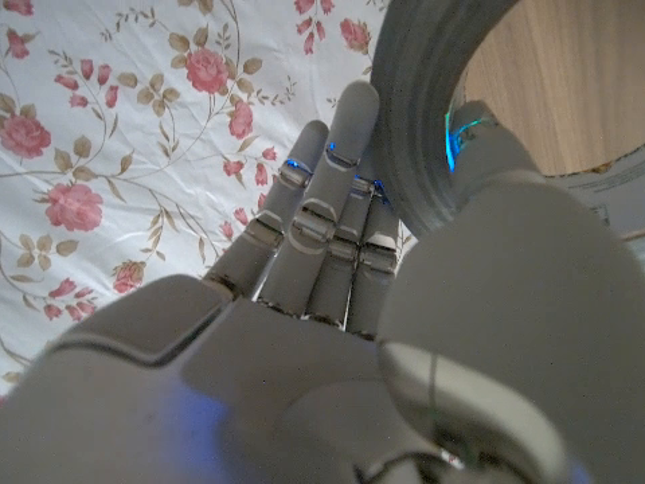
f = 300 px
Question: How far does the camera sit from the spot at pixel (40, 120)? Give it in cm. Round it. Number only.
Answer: 32

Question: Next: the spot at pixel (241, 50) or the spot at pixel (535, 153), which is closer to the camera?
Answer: spot at pixel (535, 153)

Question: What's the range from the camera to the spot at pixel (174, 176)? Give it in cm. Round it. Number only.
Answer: 36

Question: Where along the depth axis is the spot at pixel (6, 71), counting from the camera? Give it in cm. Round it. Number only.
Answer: 31

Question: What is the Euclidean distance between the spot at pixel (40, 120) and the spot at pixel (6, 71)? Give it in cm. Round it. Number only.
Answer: 5

